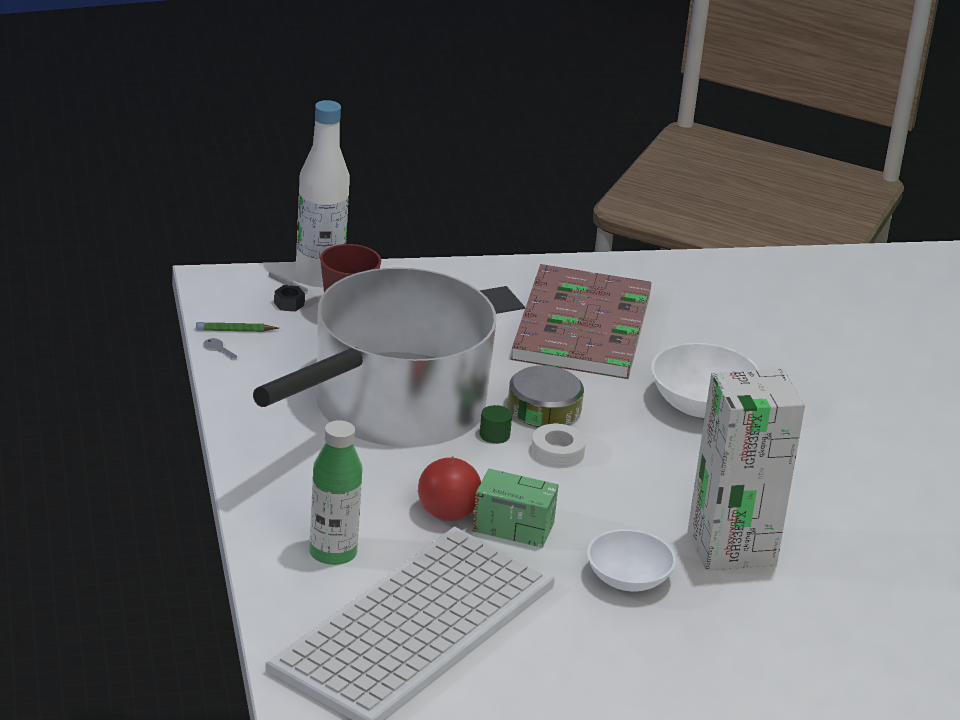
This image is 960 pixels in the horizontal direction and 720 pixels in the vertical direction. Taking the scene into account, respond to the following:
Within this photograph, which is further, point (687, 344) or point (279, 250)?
point (279, 250)

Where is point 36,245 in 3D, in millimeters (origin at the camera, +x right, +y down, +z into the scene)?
(-857, -221, 4742)

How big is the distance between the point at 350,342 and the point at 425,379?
198mm

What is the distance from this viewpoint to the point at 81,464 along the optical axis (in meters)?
4.136

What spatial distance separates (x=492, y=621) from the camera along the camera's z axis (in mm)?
2442

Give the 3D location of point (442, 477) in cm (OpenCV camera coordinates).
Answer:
(-3.9, 12.3, 257.0)

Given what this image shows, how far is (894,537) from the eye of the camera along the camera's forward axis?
264.1 cm

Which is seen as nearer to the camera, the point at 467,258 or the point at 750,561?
the point at 750,561

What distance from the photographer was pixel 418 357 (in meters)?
2.867

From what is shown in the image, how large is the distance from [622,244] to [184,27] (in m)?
1.308

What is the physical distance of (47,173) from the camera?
16.373 ft

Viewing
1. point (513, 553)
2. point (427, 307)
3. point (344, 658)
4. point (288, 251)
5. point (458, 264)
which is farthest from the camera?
point (288, 251)

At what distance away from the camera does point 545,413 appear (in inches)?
108.42

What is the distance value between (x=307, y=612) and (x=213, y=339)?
1.693 feet

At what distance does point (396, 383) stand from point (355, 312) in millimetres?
183

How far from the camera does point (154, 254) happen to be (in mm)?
4748

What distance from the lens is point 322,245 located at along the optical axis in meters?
2.962
